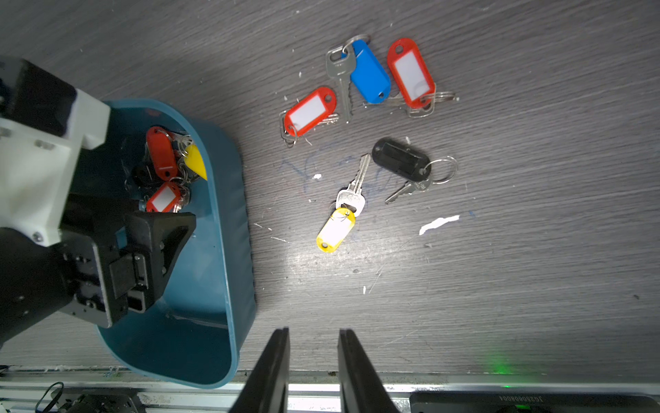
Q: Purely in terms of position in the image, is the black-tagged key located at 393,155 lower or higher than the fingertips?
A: The black-tagged key located at 393,155 is higher in the image.
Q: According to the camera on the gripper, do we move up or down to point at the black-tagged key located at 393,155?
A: Move up in the image.
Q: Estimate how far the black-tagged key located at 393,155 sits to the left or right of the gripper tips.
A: 5.8 centimeters to the right, roughly.
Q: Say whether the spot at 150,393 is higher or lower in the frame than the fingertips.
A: In the frame, the spot at 150,393 appears lower than the fingertips.
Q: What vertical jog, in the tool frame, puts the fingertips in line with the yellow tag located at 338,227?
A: Move 2.4 centimeters down.
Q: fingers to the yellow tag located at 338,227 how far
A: I estimate 12.7 centimeters.
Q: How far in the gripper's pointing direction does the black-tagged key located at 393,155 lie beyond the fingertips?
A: Around 12.7 centimeters to go.
